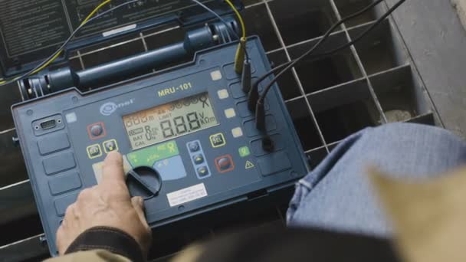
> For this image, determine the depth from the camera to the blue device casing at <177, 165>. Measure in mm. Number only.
928
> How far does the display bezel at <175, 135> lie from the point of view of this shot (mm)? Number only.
944
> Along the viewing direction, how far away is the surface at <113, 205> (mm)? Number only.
869
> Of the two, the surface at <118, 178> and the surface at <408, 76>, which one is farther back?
surface at <408, 76>
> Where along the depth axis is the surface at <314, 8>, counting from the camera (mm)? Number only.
1119
